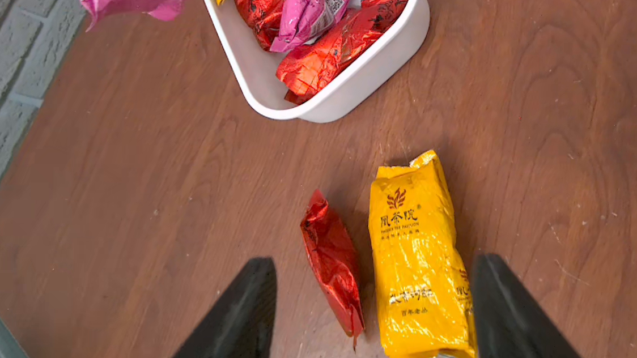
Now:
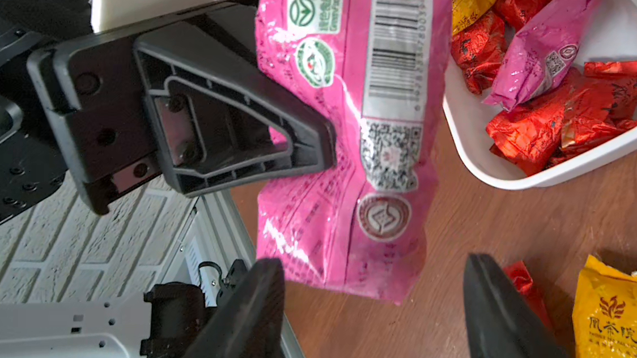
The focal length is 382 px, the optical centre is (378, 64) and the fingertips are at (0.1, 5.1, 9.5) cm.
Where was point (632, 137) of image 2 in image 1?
[391, 34]
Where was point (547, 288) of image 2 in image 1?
[348, 215]
